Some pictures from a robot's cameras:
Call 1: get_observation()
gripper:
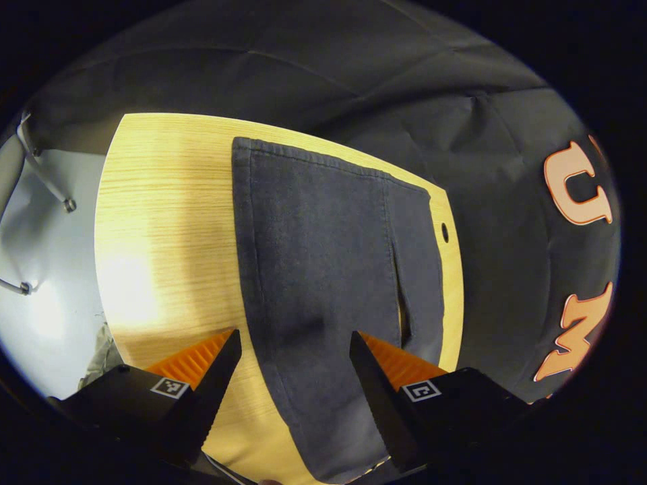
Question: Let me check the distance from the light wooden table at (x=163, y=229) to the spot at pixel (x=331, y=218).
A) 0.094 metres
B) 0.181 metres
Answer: B

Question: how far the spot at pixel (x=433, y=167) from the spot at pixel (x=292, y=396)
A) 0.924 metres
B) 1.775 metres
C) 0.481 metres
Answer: A

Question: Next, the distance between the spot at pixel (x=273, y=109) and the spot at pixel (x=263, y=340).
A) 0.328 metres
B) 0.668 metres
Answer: B

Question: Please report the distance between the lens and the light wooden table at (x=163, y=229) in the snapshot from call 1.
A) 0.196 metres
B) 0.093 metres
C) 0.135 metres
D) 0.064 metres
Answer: C

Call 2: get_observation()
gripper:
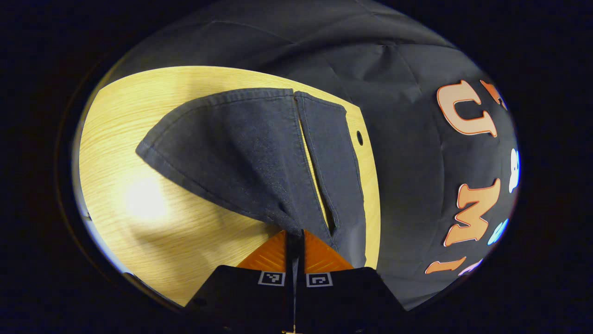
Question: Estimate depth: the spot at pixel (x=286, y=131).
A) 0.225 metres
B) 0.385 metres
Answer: A

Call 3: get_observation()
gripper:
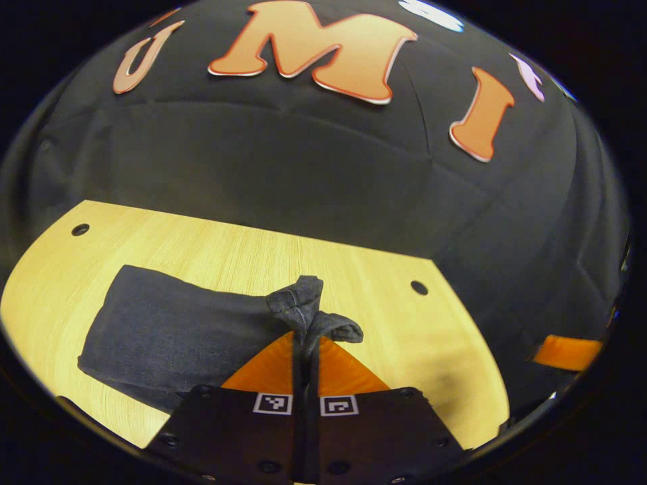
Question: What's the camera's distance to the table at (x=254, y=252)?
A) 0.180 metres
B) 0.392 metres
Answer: B

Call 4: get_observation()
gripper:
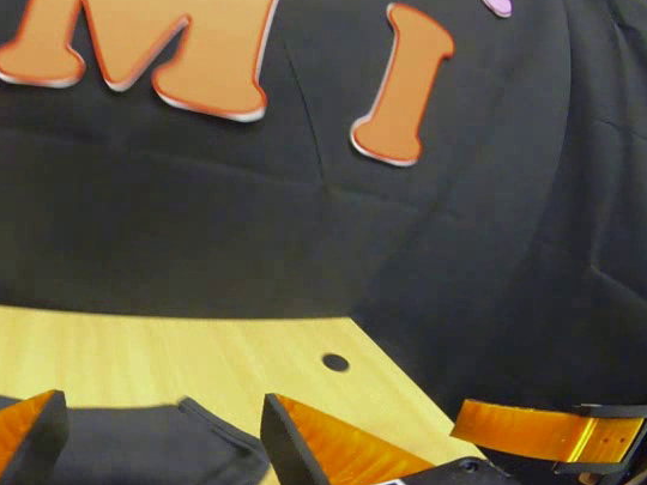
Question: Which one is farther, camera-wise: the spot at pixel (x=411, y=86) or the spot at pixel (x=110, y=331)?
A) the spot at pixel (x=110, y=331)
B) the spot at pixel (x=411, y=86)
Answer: B

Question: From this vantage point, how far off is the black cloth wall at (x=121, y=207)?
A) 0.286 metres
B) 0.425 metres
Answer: B

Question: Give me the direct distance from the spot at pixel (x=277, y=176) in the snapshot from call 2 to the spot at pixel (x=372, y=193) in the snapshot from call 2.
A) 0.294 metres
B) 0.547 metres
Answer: B

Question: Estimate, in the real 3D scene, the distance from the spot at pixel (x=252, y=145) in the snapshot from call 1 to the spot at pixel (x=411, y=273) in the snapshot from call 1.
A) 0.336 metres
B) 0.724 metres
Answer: A

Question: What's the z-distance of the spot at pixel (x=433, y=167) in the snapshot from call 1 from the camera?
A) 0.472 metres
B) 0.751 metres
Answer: B

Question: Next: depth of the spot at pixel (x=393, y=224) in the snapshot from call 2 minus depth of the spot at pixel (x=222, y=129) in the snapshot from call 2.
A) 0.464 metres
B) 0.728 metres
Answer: A

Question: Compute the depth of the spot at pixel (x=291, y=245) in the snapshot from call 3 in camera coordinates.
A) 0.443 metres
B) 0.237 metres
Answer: A

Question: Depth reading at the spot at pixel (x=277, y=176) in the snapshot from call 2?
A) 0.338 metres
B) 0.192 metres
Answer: B

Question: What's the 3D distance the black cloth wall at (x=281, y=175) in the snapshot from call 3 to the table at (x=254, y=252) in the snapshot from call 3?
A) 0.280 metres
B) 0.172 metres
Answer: B

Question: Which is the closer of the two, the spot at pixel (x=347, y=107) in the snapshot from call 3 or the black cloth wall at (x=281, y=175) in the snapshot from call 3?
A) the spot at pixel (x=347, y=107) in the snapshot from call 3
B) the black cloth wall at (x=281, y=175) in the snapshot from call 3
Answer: A

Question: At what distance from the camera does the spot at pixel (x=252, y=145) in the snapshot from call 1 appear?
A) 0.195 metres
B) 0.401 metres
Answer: A

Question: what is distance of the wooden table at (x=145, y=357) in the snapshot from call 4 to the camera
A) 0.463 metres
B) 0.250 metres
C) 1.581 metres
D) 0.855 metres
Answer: A

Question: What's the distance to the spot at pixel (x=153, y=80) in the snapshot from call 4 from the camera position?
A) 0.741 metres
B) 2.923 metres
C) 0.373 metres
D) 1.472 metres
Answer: C

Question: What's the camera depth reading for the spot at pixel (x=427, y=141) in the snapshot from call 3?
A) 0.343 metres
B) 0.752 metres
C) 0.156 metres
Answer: A

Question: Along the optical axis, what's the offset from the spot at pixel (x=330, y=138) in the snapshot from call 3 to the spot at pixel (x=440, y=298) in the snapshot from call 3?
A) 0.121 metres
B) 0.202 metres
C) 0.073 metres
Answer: A

